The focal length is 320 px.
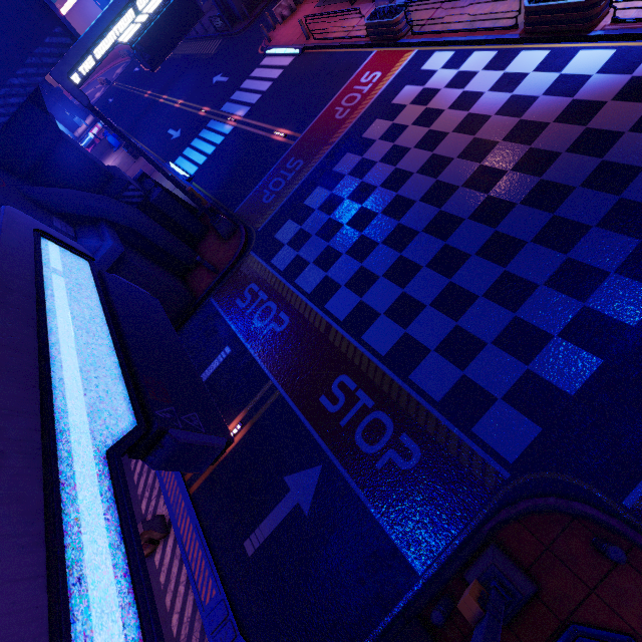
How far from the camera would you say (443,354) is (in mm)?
7938

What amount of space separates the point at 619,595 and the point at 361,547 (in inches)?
170

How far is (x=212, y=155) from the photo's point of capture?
19.7 metres

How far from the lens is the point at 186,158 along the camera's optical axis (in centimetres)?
2161

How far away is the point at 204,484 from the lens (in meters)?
9.80

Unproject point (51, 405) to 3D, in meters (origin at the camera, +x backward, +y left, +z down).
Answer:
(-1.70, 1.43, 0.45)

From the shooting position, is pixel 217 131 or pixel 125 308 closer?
pixel 125 308

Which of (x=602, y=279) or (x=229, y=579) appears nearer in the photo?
(x=602, y=279)

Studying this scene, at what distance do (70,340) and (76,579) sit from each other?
65.1 inches

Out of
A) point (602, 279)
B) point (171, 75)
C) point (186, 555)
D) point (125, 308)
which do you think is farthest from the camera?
point (171, 75)

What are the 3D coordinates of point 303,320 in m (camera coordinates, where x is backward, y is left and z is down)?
(-10.61, 0.58, -0.02)

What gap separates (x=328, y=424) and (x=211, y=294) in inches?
319

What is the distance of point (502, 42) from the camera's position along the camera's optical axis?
11453mm

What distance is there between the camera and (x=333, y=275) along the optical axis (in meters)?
10.8

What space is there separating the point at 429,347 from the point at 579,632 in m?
5.38

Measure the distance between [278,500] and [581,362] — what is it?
25.4 feet

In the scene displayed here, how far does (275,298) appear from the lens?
11.7 meters

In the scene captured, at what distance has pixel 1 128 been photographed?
10.5 metres

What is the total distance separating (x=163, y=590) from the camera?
29.5 feet

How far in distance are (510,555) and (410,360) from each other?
4195mm

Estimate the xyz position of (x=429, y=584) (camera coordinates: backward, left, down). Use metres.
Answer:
(-6.24, -2.12, 5.12)

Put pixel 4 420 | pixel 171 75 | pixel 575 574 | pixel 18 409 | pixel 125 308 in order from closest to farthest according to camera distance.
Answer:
pixel 4 420, pixel 18 409, pixel 125 308, pixel 575 574, pixel 171 75

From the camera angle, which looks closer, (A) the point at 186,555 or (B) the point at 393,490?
(B) the point at 393,490
